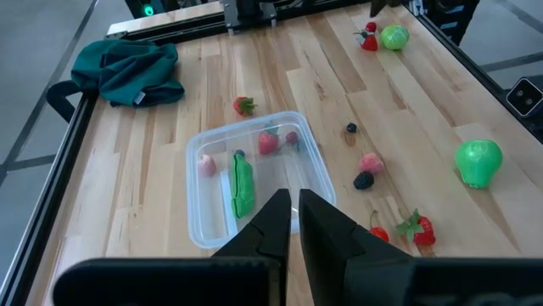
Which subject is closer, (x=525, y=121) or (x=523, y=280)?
(x=523, y=280)

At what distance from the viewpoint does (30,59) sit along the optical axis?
108.55 inches

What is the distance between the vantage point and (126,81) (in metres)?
0.57

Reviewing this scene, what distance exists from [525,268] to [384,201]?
0.36 m

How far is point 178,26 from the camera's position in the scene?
2.428 feet

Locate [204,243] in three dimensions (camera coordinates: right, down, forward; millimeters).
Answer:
(-90, 114, 355)

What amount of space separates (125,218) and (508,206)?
0.53m

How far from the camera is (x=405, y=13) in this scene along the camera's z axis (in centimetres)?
65.2

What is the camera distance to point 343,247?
6.3cm

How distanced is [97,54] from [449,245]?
765 millimetres

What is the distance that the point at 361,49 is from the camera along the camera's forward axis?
588 mm

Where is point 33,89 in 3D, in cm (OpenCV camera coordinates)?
(-214.8, -58.9, 243.0)

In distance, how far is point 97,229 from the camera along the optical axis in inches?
16.05

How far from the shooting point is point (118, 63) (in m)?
0.57

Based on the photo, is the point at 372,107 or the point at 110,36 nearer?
the point at 372,107

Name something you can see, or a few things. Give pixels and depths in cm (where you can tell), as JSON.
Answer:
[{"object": "red strawberry", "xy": [267, 142], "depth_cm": 44.2}, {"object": "clear tupperware", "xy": [254, 178]}]

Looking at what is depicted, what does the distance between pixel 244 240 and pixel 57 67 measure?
339.2cm

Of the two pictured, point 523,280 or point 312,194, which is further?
point 312,194
